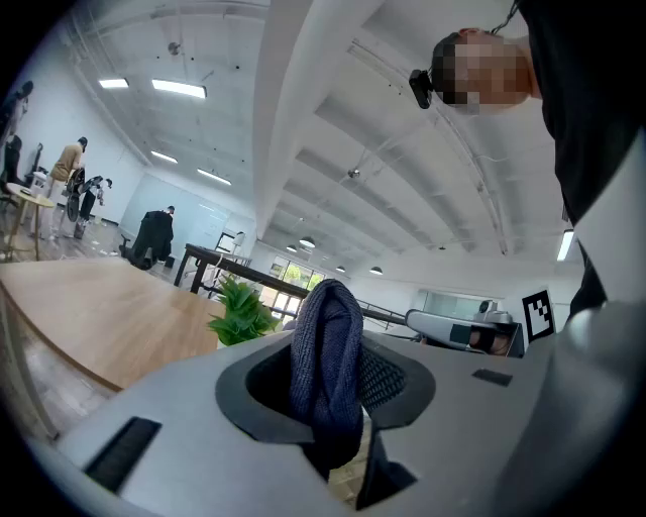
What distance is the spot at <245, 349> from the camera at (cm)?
6.4 cm
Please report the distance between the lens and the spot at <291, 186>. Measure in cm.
410.6 cm
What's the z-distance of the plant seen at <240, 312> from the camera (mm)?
415 mm
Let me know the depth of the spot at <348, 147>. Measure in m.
2.492 m
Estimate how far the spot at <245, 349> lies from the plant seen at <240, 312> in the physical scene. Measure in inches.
16.7 in
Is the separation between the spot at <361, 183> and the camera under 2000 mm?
Nope
